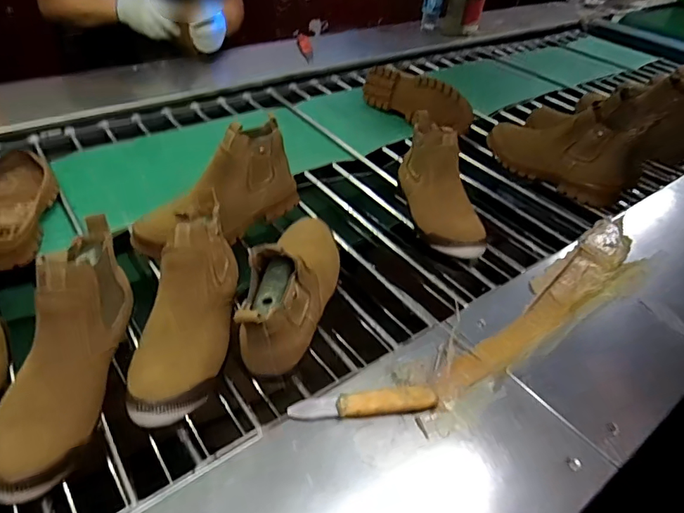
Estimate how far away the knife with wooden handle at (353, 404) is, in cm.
50.6
